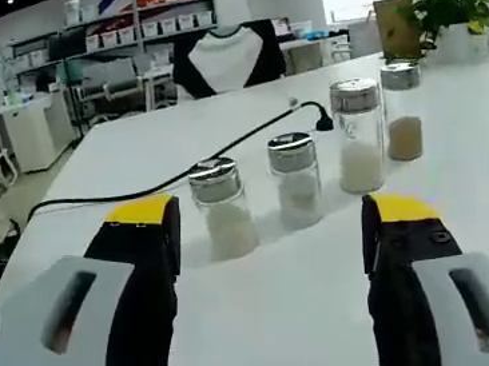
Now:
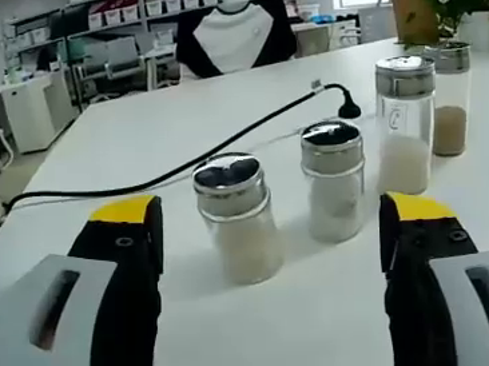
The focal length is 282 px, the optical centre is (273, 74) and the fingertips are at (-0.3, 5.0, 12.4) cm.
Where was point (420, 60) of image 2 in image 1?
[371, 80]
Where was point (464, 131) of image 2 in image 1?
[420, 138]
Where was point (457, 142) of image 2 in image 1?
[414, 147]
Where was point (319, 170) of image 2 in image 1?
[282, 170]
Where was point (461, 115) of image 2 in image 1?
[418, 124]
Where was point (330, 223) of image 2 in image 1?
[292, 213]
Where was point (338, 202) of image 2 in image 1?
[298, 195]
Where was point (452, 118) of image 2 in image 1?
[409, 126]
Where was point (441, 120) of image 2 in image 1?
[398, 129]
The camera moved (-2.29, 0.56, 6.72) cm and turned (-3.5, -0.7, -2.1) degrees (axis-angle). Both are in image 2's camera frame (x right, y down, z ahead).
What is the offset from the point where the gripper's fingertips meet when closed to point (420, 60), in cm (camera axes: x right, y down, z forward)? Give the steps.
In image 1: (371, 80)
Lens distortion: too large to triangulate
Depth ≈ 22.6 cm
Right of the camera ≈ 13.0 cm
Down from the camera ≈ -1.2 cm
From the fingertips = (right, down, depth) − fingertips = (13.0, -1.2, 22.6) − (-0.3, 5.0, 12.4) = (13.3, -6.2, 10.2) cm
Would the fingertips close on that exact spot? no
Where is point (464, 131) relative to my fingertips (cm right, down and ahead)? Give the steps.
In image 1: (420, 138)
Lens distortion: too large to triangulate
Depth ≈ 26.5 cm
Right of the camera ≈ 21.9 cm
Down from the camera ≈ 6.6 cm
From the fingertips = (right, down, depth) − fingertips = (21.9, 6.6, 26.5) − (-0.3, 5.0, 12.4) = (22.2, 1.6, 14.1) cm
Would the fingertips close on that exact spot? no
